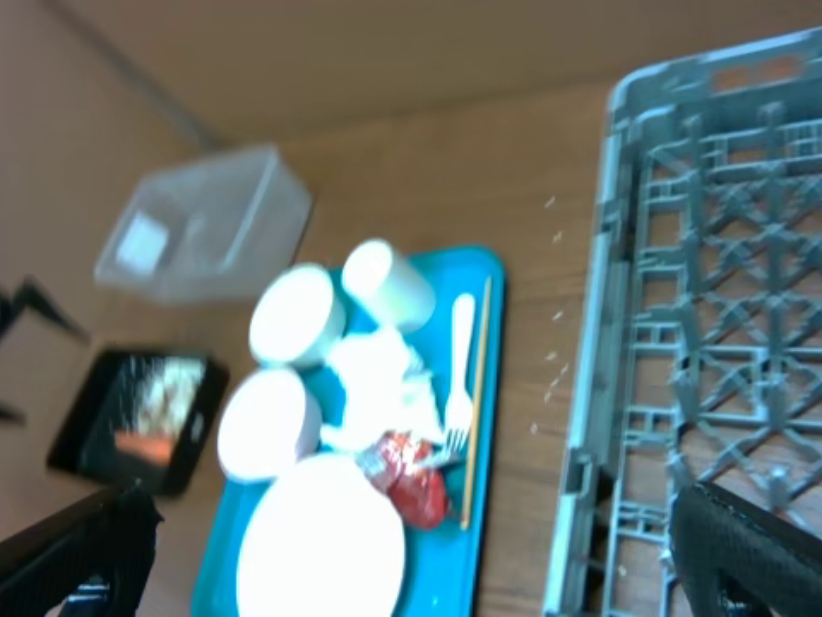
### Would moving the gripper 0.1 meters in its pointing direction leave it still before the red snack wrapper? Answer yes or no.
yes

### What distance separates the small white cup at x=386, y=283 from the camera (meters)?
0.529

### Is the small white cup at x=386, y=283 to the gripper's left or to its right?
left

### How much lateral travel brings the tool tip in line with the red snack wrapper (meters)?
left: 0.003

